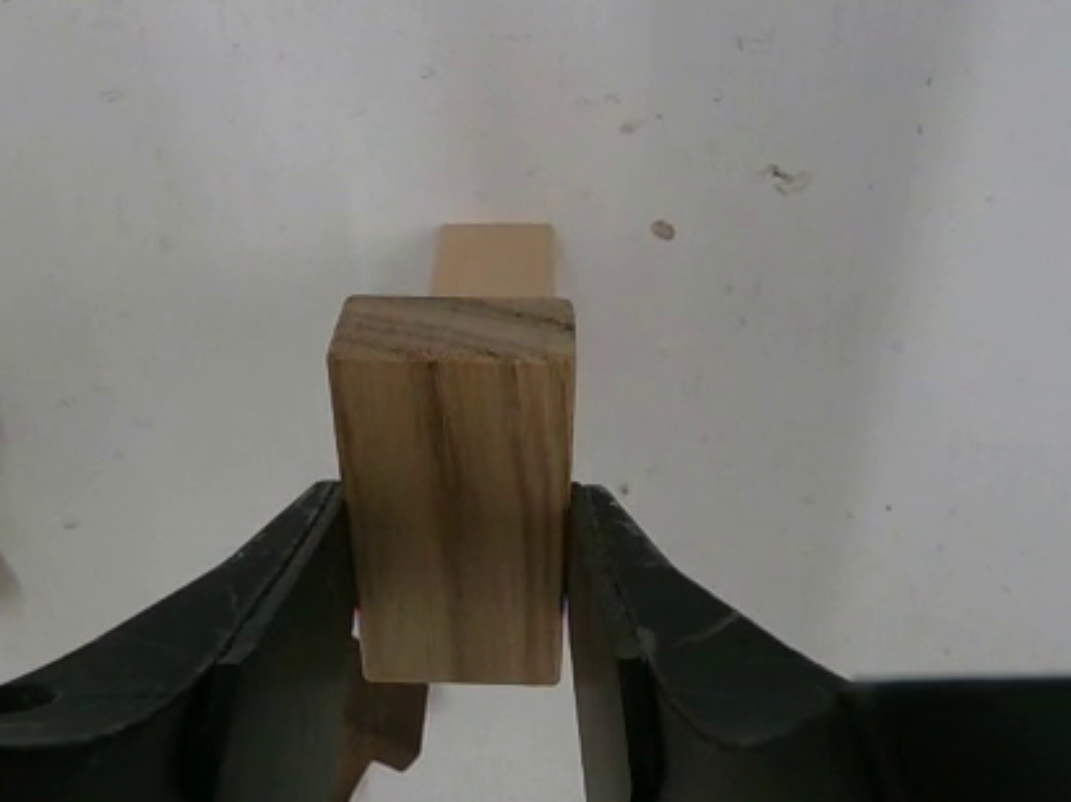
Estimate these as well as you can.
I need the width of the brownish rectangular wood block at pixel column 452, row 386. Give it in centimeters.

2.8 cm, roughly.

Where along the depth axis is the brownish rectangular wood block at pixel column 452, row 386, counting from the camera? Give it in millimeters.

About 122 mm from the camera.

